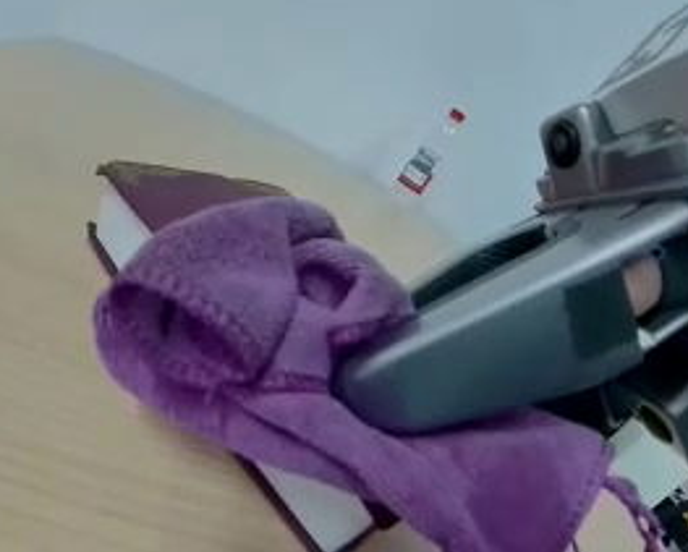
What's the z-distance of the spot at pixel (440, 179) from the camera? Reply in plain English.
The camera depth at the spot at pixel (440, 179) is 1001 mm.
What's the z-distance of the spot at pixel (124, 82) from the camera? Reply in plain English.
The camera depth at the spot at pixel (124, 82) is 585 mm.
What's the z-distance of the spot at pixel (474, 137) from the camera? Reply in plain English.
The camera depth at the spot at pixel (474, 137) is 961 mm.
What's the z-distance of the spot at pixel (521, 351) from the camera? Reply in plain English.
The camera depth at the spot at pixel (521, 351) is 109 mm.
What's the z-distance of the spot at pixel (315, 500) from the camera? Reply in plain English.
The camera depth at the spot at pixel (315, 500) is 124 mm.
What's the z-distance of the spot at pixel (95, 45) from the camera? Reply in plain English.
The camera depth at the spot at pixel (95, 45) is 748 mm.
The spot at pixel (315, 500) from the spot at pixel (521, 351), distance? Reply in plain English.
A string stretched from the spot at pixel (315, 500) to the spot at pixel (521, 351) would measure 86 mm.
